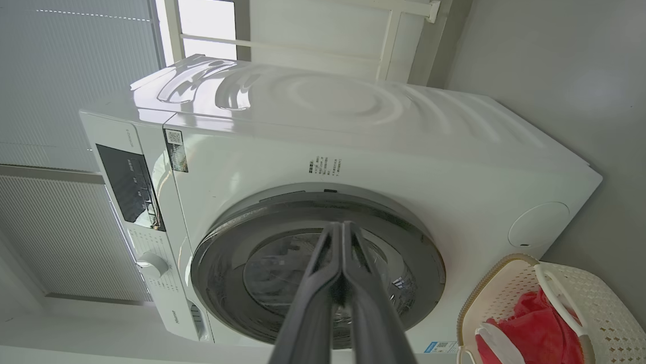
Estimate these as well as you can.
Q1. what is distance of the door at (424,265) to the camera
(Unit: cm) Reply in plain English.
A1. 49.2 centimeters from the camera.

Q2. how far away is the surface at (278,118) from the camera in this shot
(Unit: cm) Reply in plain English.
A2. I'd say 47.7 centimeters.

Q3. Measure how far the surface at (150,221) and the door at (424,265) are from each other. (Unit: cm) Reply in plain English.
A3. Roughly 50.5 centimeters in a straight line.

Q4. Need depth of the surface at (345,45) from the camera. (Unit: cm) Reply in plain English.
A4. Estimated at 130.7 centimeters.

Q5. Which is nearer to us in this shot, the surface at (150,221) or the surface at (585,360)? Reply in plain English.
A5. I'd say the surface at (585,360).

